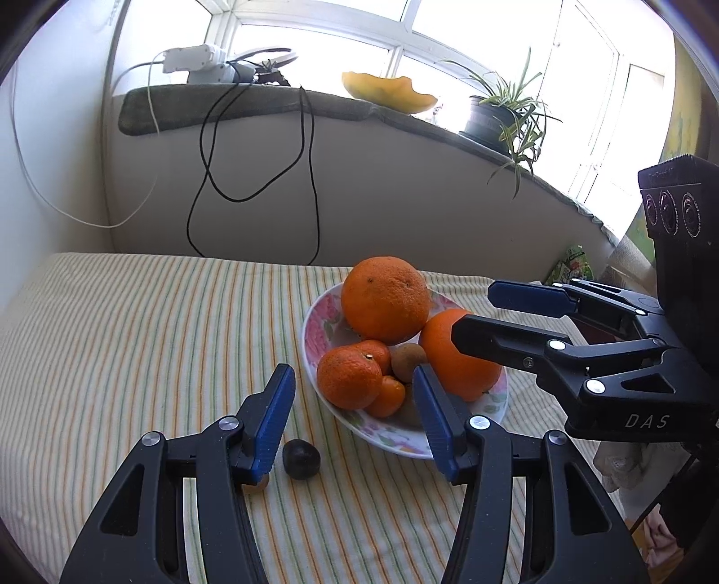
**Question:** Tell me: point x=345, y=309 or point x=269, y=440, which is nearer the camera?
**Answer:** point x=269, y=440

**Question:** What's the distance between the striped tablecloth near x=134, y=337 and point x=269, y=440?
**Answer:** 0.182 metres

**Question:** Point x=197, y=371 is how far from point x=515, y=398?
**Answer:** 0.284 metres

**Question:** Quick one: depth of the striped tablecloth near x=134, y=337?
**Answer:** 0.174 metres

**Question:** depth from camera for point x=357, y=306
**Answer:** 0.200 metres

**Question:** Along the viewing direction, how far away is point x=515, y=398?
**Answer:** 0.228 metres

